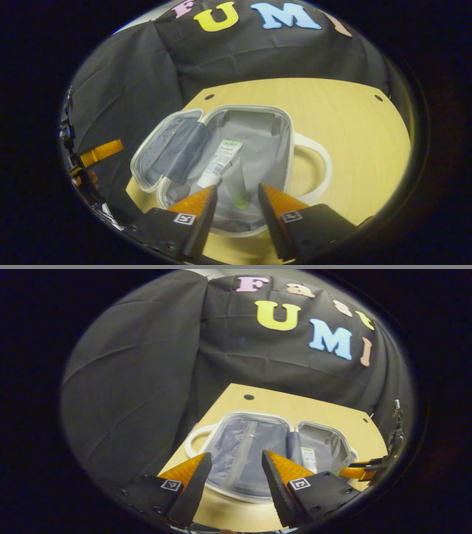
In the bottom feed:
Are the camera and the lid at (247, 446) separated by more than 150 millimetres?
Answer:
Yes
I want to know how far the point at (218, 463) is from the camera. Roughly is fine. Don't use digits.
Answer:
Two hundred ninety-four millimetres
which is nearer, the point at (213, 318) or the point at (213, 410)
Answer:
The point at (213, 410)
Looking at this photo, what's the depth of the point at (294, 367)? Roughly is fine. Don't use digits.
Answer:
Eight hundred nine millimetres
